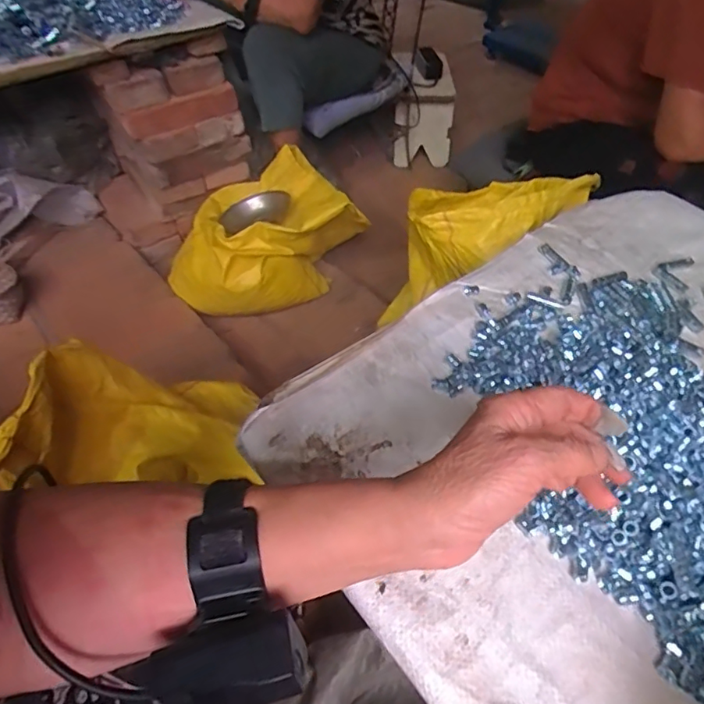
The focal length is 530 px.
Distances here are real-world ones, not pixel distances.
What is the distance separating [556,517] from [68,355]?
521 millimetres

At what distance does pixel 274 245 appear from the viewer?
46.04 inches

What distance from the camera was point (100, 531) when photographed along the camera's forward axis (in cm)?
27.0

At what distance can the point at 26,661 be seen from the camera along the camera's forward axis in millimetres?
263

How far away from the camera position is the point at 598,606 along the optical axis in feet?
1.186

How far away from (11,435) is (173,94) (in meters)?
0.908

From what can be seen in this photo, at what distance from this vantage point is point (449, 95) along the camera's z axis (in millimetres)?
1681

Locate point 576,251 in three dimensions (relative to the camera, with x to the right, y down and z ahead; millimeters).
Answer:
(260, -116, 618)

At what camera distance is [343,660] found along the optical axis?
20.60 inches

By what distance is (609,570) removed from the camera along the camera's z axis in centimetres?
37.1

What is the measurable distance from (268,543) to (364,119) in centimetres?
157.6

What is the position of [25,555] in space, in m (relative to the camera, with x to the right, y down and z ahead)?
(-0.161, 0.100, 0.262)

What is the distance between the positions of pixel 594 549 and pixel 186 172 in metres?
1.181

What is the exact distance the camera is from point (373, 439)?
441mm

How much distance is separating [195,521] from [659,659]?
0.993 ft

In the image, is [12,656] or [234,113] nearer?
[12,656]

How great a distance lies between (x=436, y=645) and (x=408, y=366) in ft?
0.784

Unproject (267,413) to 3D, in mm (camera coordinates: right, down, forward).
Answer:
(-71, 51, 448)

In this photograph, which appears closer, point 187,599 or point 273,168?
point 187,599

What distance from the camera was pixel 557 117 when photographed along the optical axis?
1.105 meters

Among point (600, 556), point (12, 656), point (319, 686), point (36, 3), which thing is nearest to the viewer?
point (12, 656)

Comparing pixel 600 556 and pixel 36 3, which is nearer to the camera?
pixel 600 556

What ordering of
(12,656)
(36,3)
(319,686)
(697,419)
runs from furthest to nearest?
1. (36,3)
2. (319,686)
3. (697,419)
4. (12,656)
